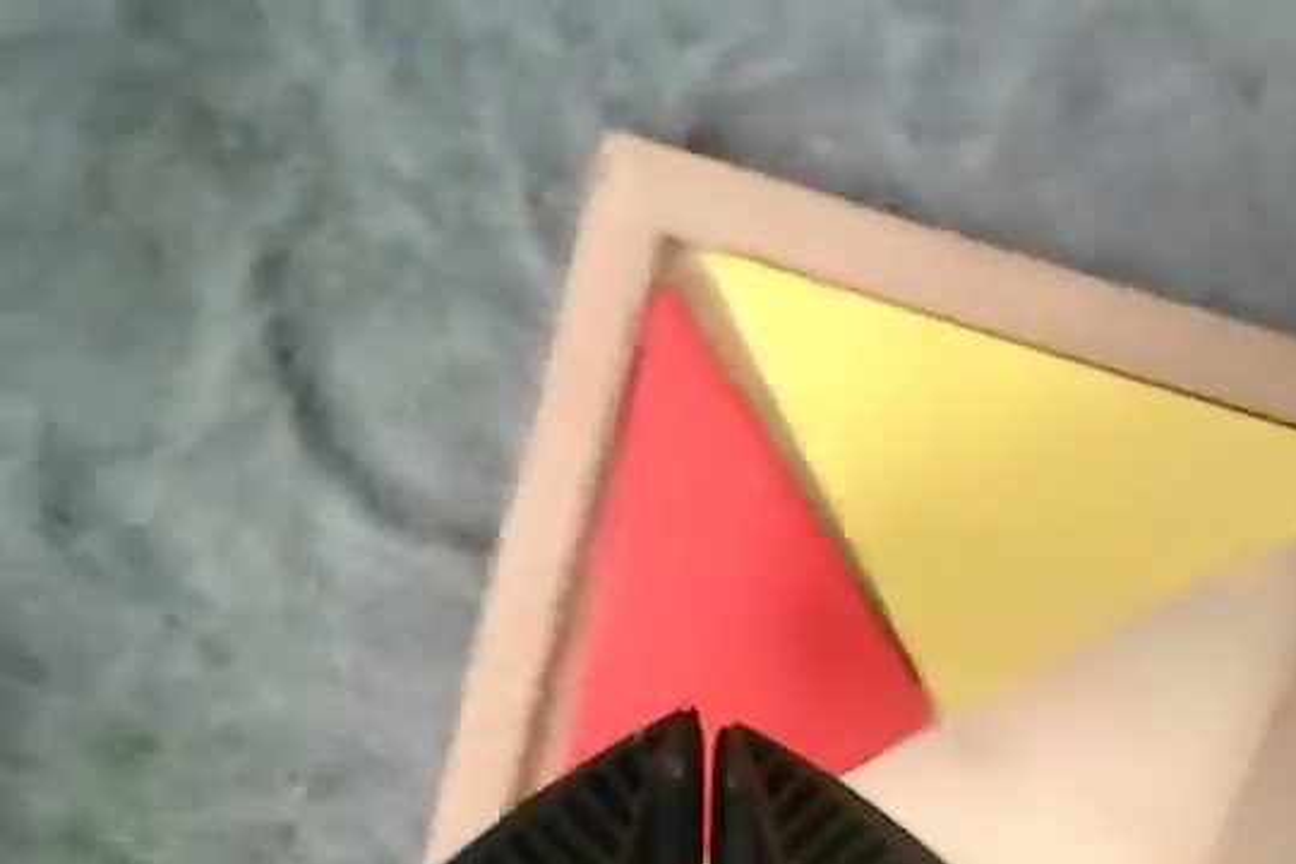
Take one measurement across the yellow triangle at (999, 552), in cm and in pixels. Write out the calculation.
Physical span ≈ 4.8 cm
Edge pixels: (952, 705), (1059, 359)
Span in pixels = √((1059 - 952)² + (705 - 359)²) = 362 px
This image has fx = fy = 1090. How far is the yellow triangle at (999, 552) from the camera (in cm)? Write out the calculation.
Distance from the camera = focal length · physical span / span in pixels = 1090 · 4.8 / 362 = 14.5 cm
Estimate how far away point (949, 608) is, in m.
0.146
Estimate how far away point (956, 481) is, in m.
0.141
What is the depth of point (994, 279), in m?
0.137
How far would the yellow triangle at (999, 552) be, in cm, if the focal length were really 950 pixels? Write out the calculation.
Distance from the camera = focal length · physical span / span in pixels = 950 · 4.8 / 362 = 12.6 cm
